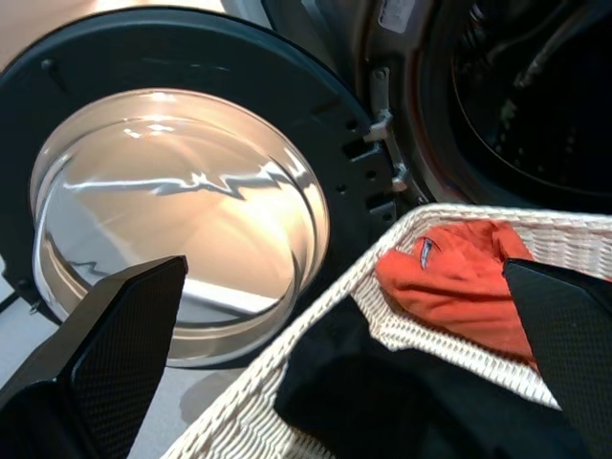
Range to pixel (378, 110)? Tell me briefly. 36.3 cm or so.
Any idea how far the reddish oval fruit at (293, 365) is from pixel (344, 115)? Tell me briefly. This photo doesn't show any reddish oval fruit.
Locate the porthole door and estimate the distance from the camera (cm). (177, 225), 35.2 cm
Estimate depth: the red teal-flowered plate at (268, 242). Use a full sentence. I can't tell, because I don't see any red teal-flowered plate.
